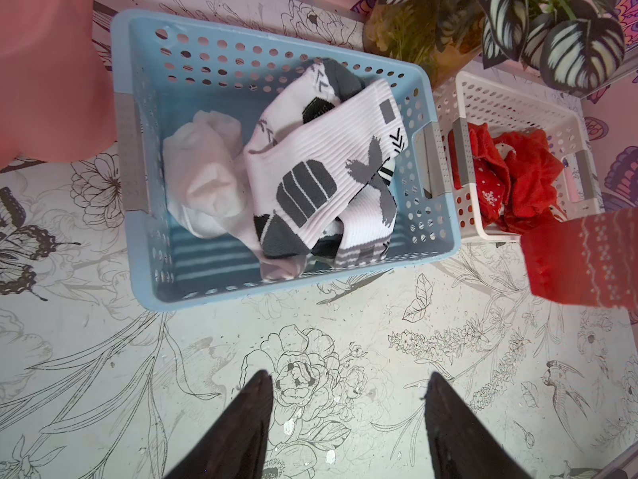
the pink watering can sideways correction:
left 204 millimetres
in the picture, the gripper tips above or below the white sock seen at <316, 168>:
below
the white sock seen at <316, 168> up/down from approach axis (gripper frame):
up 28 millimetres
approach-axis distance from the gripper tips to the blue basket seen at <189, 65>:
226 millimetres
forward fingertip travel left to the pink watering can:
133 millimetres
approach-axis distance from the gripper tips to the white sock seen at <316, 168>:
180 millimetres
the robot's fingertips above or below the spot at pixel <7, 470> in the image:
above
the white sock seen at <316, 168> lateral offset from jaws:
left 30 millimetres
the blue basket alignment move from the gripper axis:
left 149 millimetres; up 107 millimetres
